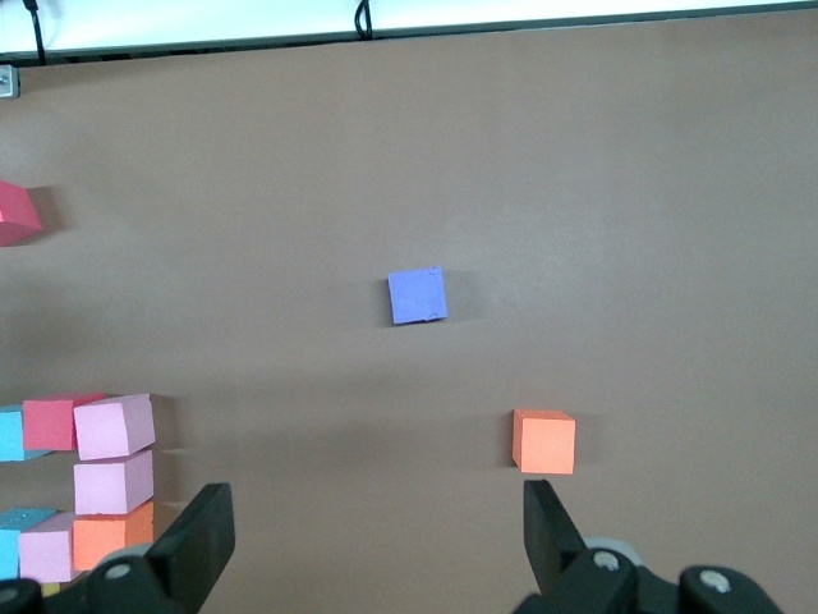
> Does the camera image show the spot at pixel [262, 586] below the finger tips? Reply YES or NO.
YES.
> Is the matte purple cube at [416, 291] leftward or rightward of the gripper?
To line up with the matte purple cube at [416, 291], the gripper must shift right.
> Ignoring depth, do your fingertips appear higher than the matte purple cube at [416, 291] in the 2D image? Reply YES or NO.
NO.
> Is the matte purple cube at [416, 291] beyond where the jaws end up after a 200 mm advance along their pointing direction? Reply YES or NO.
YES
